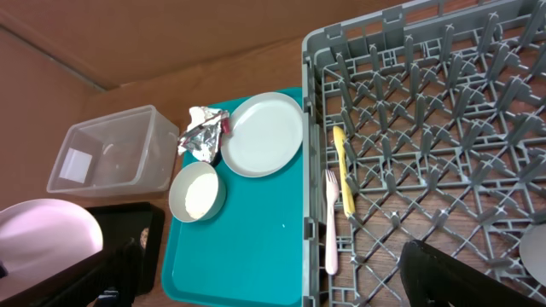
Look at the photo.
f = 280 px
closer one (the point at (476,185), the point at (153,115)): The point at (476,185).
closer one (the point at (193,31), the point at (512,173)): The point at (512,173).
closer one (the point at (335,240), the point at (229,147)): The point at (335,240).
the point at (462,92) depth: 0.385 meters.
